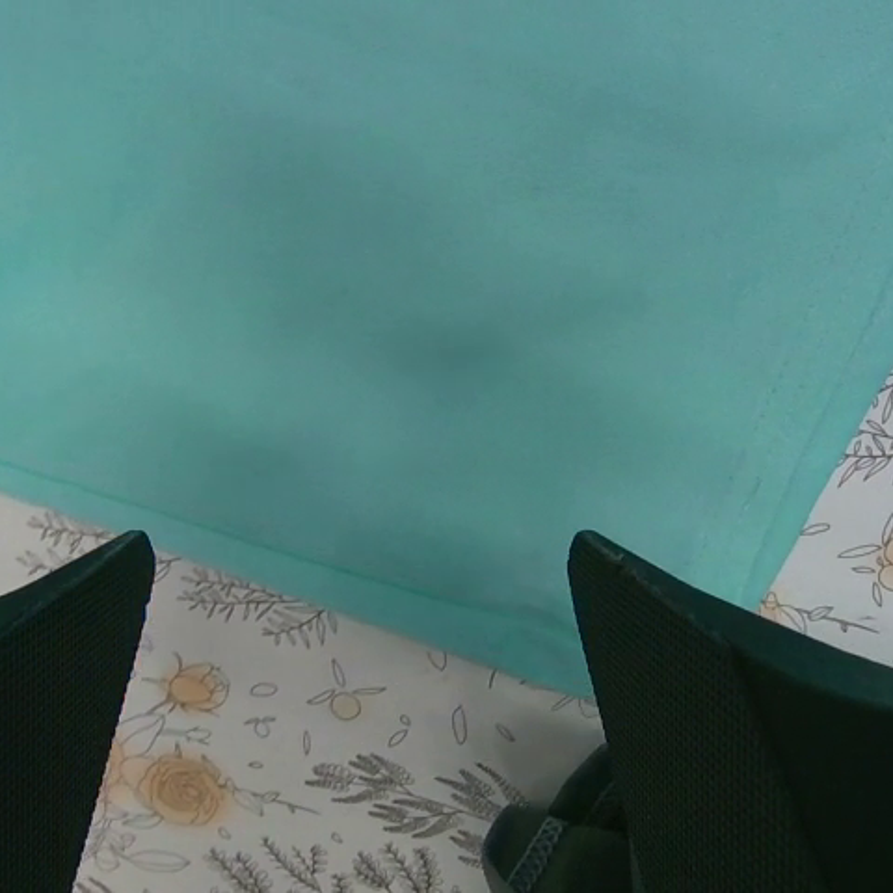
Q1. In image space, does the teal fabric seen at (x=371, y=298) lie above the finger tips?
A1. yes

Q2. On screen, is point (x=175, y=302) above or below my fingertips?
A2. above

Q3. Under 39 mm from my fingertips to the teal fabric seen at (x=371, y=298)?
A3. no

